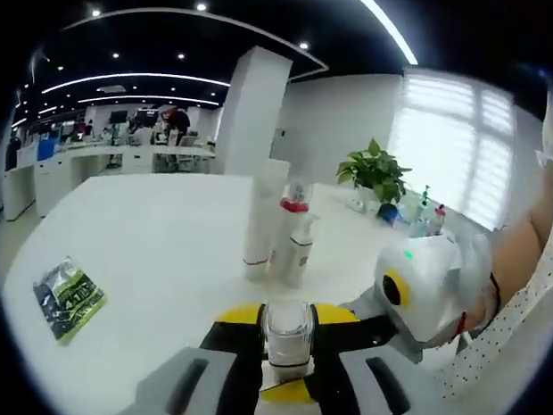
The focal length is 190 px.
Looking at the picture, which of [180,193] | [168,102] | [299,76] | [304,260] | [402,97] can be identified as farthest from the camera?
[168,102]

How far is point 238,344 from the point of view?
0.064 m

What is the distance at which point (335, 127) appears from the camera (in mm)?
2498

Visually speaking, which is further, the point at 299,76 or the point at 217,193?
the point at 299,76

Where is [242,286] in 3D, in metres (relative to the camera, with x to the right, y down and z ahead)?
(-0.054, 0.120, 0.268)

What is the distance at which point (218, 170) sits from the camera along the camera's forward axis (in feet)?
8.762

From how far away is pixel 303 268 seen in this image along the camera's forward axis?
28.4cm

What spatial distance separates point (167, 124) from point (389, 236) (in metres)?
3.515

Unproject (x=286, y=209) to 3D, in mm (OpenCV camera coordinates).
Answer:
(15, 3, 274)

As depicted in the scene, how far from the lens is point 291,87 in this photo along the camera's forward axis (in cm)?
320.0

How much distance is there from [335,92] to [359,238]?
2775 millimetres

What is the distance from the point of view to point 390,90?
5.915 feet

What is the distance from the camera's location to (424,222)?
64.1 cm

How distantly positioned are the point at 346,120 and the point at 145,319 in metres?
2.849

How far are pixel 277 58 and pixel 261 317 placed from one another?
317.5 centimetres

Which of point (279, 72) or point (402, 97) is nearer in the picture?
point (402, 97)

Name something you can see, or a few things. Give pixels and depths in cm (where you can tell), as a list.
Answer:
- white tabletop [151, 233]: 33.5 cm
- green packet [69, 299]

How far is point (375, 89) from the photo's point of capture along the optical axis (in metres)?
1.971
